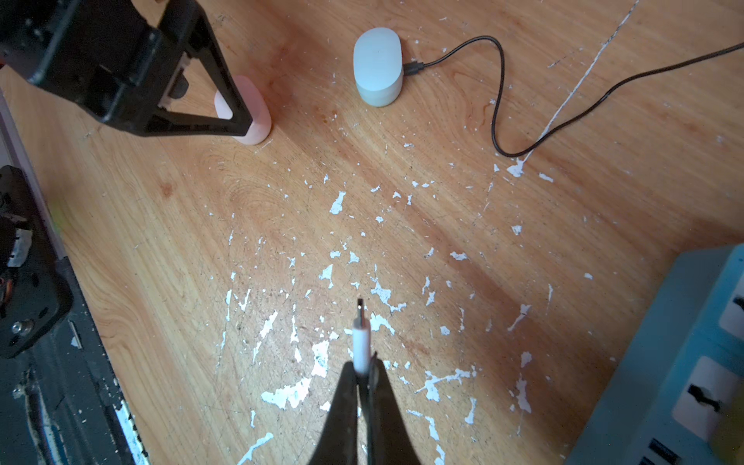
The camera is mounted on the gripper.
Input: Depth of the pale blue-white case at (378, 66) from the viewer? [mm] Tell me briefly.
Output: Roughly 213 mm from the viewpoint.
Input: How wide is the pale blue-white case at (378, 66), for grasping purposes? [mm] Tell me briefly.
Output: That'd be about 40 mm.
